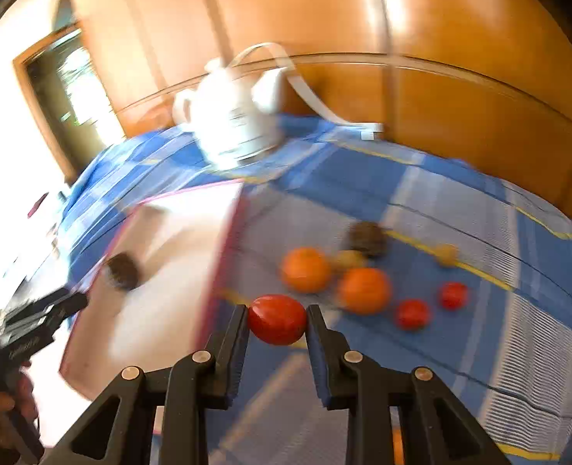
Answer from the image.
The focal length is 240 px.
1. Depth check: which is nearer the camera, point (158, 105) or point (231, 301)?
Point (231, 301)
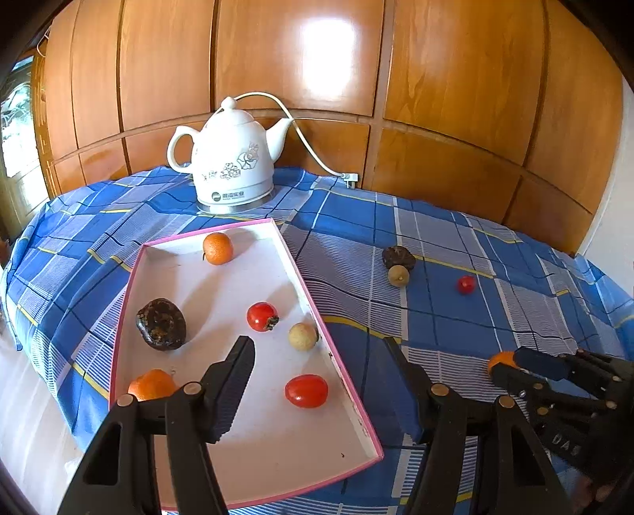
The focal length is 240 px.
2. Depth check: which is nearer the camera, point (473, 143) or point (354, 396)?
Point (354, 396)
